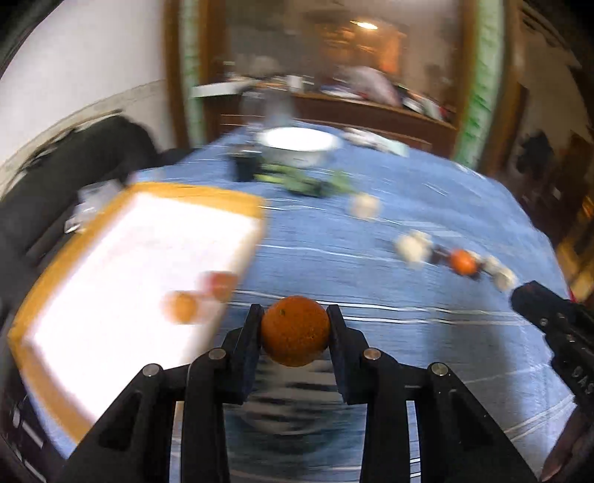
Prompt: how far away is the point at <216, 261> from the camera in this shot
a: 249 millimeters
b: 161 millimeters
Response: a

Prompt: please estimate depth for the point at <313, 145>
a: 107 millimeters
b: 277 millimeters
c: 445 millimeters
d: 172 millimeters
Response: c

Prompt: please estimate depth for the point at <436, 370>
a: 190 millimeters
b: 332 millimeters
c: 108 millimeters
d: 62 millimeters
Response: d

Prompt: Depth to the point at <434, 182>, please.
a: 722 millimeters
b: 429 millimeters
Response: b

